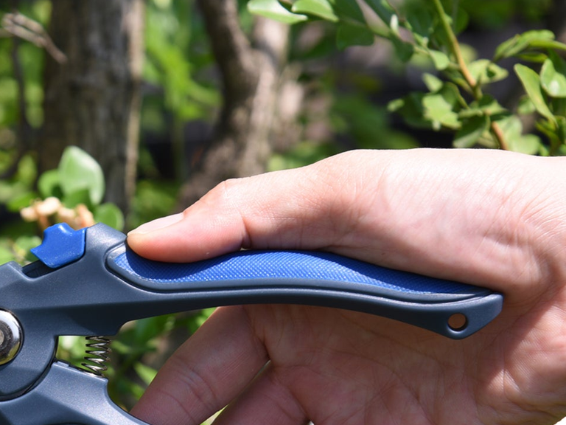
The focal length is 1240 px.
The true length of the textured blue grip at (283, 273), not its pixel size, is 10.3 cm.
